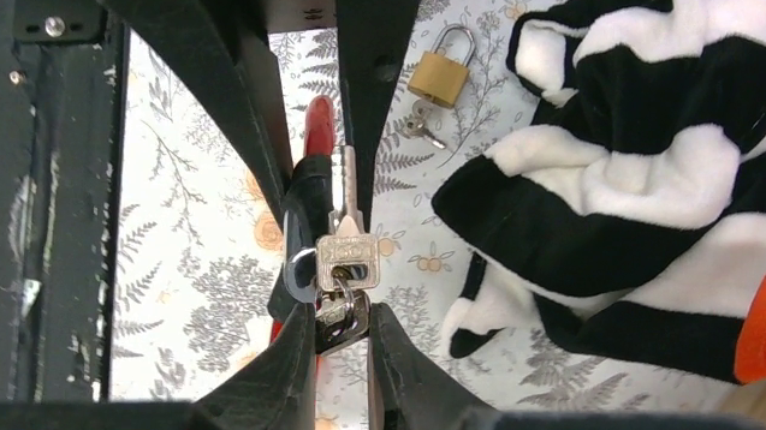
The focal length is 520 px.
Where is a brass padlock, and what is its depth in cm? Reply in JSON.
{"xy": [439, 75], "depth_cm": 37.8}
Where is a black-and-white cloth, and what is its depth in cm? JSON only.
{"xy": [628, 210], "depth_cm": 27.5}
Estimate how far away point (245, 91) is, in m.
0.15
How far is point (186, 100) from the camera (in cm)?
39.6
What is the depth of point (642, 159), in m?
0.29
